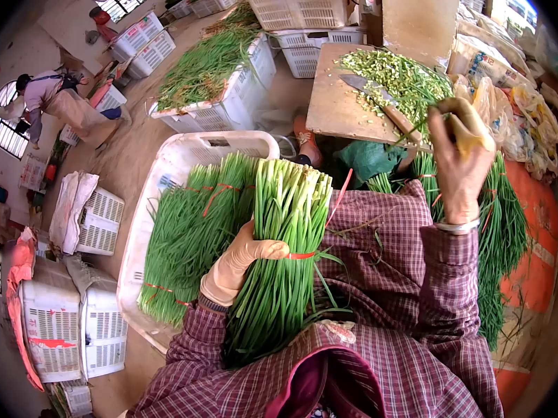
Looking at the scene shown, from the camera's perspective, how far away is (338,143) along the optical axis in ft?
3.189

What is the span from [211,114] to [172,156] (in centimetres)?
23.4

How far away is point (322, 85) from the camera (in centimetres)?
51.2

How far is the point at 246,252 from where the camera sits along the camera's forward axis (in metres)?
0.250

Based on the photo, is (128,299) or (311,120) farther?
(128,299)

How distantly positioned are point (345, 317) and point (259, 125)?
2.927 ft

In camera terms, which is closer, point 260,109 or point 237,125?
point 237,125

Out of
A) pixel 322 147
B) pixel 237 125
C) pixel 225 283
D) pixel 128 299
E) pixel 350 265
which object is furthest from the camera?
pixel 322 147

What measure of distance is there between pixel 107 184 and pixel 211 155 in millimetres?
1344

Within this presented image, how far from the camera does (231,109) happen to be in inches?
31.55

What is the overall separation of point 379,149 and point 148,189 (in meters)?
0.755

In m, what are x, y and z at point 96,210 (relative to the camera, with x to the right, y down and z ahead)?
(-1.080, 0.006, 0.925)

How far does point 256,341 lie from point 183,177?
2.322 ft

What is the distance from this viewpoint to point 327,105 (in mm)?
492

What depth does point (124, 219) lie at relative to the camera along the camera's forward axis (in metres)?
1.150

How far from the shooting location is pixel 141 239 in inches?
25.36

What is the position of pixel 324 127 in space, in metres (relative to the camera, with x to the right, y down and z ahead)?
(0.109, -0.194, 0.476)

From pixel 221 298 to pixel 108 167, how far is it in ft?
6.254

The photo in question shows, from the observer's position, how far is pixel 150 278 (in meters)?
0.621

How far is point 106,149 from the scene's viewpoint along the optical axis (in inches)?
62.82

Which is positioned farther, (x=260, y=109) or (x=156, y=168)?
(x=260, y=109)

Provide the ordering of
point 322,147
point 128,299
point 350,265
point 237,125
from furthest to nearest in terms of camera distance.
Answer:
1. point 322,147
2. point 237,125
3. point 128,299
4. point 350,265

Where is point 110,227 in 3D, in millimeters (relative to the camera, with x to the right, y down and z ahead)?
(-1057, 117, 1040)
